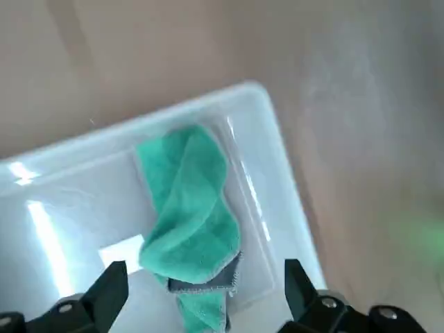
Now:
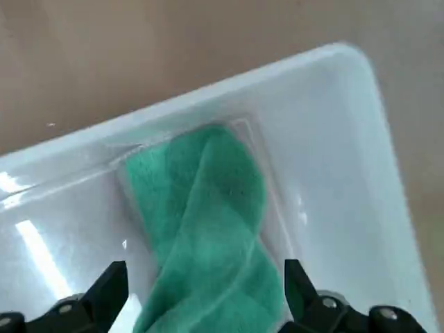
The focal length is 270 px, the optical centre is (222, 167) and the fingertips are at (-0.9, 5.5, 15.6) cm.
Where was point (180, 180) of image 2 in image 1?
[172, 159]
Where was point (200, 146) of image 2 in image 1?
[185, 139]
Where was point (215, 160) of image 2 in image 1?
[196, 148]
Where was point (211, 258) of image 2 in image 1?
[190, 207]
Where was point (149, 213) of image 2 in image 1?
[152, 181]
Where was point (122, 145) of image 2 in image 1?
[137, 137]
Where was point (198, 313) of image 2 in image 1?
[178, 239]
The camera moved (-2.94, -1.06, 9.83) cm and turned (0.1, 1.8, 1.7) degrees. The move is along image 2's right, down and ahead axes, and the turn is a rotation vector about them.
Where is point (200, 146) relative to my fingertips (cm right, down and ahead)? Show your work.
Same point in image 1: (185, 139)
Lens distortion: small, but the parallax is too slight for a reliable depth
Estimated depth ≈ 17.6 cm
Right of the camera = (x − centre x) × depth / focal length = (200 − 222) × 17.6 / 270 = -1.4 cm
Down from the camera = (y − centre y) × depth / focal length = (146 − 167) × 17.6 / 270 = -1.4 cm
From the fingertips = (right, down, depth) − fingertips = (-1.4, -1.4, 17.6) − (-0.9, 5.5, 15.6) = (-0.5, -6.9, 2.0) cm
Is that point where the fingertips would close? no
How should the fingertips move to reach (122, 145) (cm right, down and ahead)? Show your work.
Same point in image 1: (137, 137)
Lens distortion: small
With the camera's turn undone = (137, 137) rotated by (-0.1, -1.8, -1.7) degrees = (127, 140)
Disparity in x = 127 − 122 = 5 px, too small to triangulate
Estimated depth ≈ 15.4 cm
Right of the camera = (x − centre x) × depth / focal length = (122 − 222) × 15.4 / 270 = -5.7 cm
Down from the camera = (y − centre y) × depth / focal length = (145 − 167) × 15.4 / 270 = -1.3 cm
From the fingertips = (right, down, depth) − fingertips = (-5.7, -1.3, 15.4) − (-0.9, 5.5, 15.6) = (-4.8, -6.8, -0.2) cm
Is that point where the fingertips would close? no
